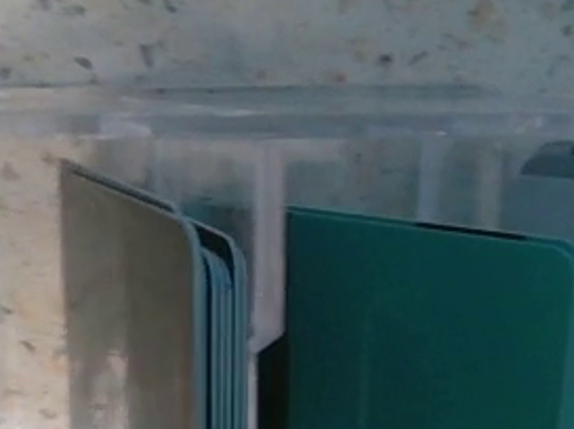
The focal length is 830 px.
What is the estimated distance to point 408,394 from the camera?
0.360 feet

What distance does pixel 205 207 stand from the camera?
137 mm

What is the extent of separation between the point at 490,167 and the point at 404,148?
0.052ft

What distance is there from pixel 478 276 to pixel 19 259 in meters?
0.075

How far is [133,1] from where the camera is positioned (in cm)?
13.1

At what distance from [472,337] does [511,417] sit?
0.010 m

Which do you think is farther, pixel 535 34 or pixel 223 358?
pixel 535 34

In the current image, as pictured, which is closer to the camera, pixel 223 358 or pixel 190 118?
pixel 223 358

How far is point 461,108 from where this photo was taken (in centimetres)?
14.3

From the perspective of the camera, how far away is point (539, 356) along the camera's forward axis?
0.097 m

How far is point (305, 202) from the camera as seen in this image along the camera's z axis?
0.141 m

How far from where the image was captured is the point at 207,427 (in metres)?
0.077

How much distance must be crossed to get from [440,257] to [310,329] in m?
0.026

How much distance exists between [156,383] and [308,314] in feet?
0.131

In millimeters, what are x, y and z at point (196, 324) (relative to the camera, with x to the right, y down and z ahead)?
(-8, 10, 75)

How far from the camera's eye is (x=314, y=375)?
4.81 inches

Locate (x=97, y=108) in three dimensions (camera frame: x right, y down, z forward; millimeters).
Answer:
(-31, -17, 133)

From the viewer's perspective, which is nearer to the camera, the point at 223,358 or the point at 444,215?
the point at 223,358

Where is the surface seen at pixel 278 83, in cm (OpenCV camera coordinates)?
(-0.2, -2.1, 13.7)

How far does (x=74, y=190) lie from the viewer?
123 millimetres
